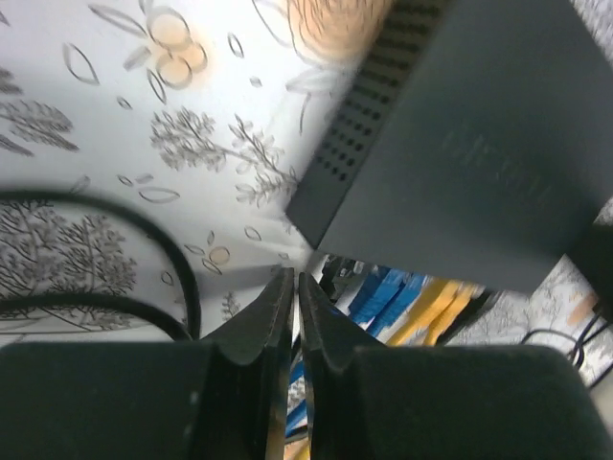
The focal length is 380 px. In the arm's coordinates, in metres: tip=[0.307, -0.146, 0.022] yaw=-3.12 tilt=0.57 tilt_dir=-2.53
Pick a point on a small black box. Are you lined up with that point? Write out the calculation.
Small black box: pixel (463, 163)
Spot straight below the gripper: (290, 272)
Error right in the picture ~ 0.054 m
Error up in the picture ~ 0.047 m
Picture right, in the arm's axes = (cos(yaw), sin(yaw)) = (cos(-3.12), sin(-3.12)) = (-1.000, -0.022)
Picture up, in the arm's axes = (-sin(yaw), cos(yaw)) = (0.022, -1.000)
Move = error right * picture right + error up * picture up = 0.054 * (-1.000, -0.022) + 0.047 * (0.022, -1.000) = (-0.053, -0.048) m
Goal = tip + move = (0.307, -0.146) + (-0.053, -0.048) = (0.254, -0.194) m
Distance to move = sqrt((-0.053)**2 + (-0.048)**2) = 0.072 m
Lined up (within 0.02 m)? 0.072 >= 0.02, so no
